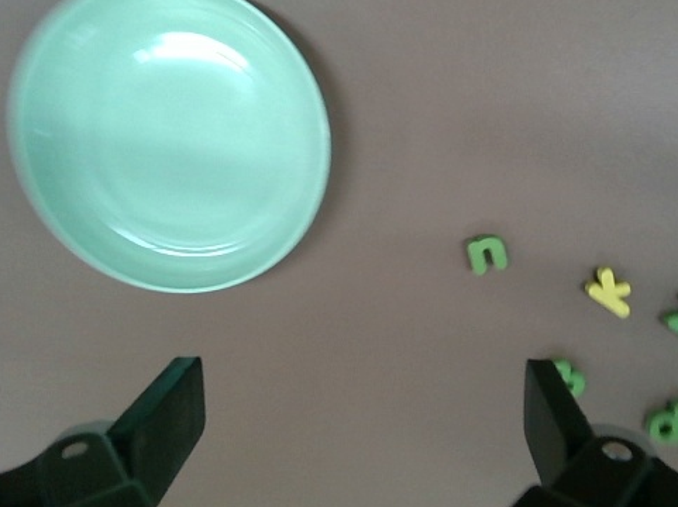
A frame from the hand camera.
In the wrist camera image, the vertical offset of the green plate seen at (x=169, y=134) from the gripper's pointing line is 8 centimeters up.
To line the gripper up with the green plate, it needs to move 14 centimeters left.
